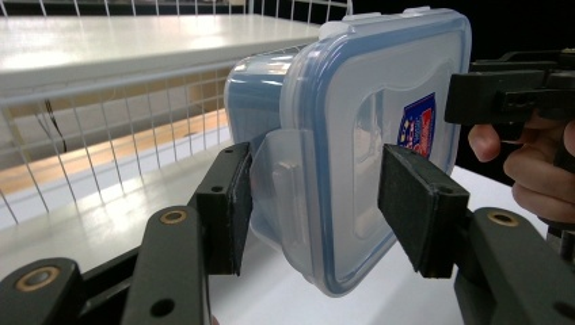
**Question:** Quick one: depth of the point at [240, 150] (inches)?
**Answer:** 3.9 in

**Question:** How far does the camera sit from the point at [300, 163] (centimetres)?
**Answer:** 9.2 cm

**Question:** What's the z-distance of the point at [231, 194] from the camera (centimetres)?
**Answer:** 7.7 cm

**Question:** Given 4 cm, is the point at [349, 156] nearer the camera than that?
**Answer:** no

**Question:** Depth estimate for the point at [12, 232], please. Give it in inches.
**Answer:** 11.0 in

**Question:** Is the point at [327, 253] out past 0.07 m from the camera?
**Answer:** yes

